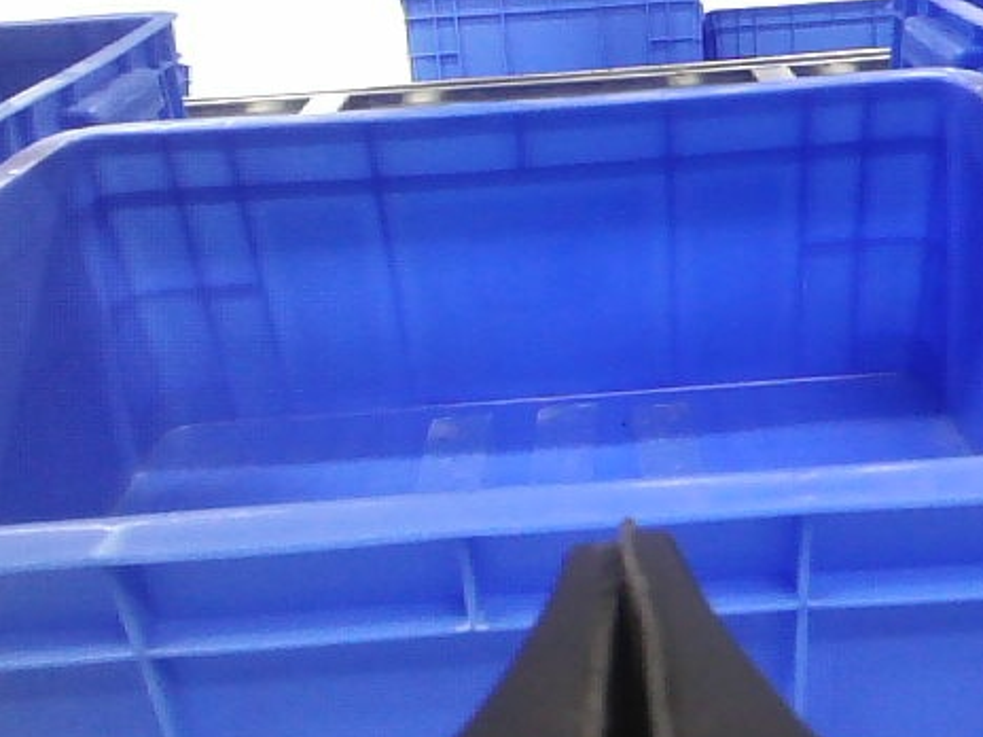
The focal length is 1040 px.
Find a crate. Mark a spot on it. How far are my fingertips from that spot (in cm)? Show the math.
Where the fingertips would meet: pixel (621, 615), depth ~ 11.7 cm
Crate: pixel (634, 22), depth ~ 140.6 cm
Forward = object depth - fingertip depth = 140.6 - 11.7 = 128.9 cm
Right of the fingertips ~ 2.5 cm
Down from the fingertips ~ -45.3 cm
Distance = sqrt(forward**2 + right**2 + down**2) = sqrt(128.9**2 + 2.5**2 + (-45.3)**2) = 136.7 cm
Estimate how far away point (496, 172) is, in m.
0.48
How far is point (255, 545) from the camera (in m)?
0.20
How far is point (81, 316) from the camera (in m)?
0.46
